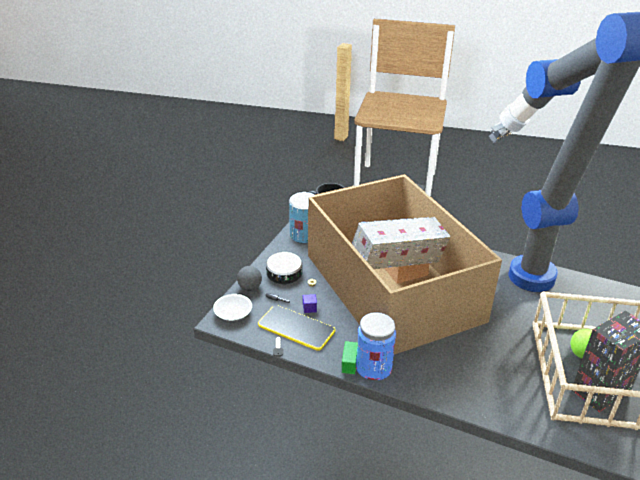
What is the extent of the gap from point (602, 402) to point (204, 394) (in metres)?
1.53

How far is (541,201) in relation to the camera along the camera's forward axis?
1.38 metres

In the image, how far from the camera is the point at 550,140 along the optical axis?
4.12 m

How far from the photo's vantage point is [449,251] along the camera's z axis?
147.4 cm

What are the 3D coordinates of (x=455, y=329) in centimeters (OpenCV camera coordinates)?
(28.6, 18.9, 136.9)

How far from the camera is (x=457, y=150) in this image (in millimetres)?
3993

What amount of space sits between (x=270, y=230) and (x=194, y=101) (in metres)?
1.71

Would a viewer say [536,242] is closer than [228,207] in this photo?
Yes

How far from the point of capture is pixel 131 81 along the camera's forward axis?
4.62 meters

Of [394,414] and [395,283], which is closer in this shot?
[395,283]

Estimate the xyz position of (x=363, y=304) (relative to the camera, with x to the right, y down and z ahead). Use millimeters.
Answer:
(90, 134, 1349)

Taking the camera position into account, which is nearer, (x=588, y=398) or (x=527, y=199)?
(x=588, y=398)

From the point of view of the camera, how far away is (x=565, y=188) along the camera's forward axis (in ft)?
4.37

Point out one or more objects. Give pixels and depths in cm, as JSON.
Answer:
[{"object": "phone", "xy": [297, 327], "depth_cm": 137.4}]

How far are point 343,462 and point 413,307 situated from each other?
106.9cm

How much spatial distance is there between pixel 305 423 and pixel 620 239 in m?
1.93

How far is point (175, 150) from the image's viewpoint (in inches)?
155.09

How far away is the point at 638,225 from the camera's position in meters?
3.34
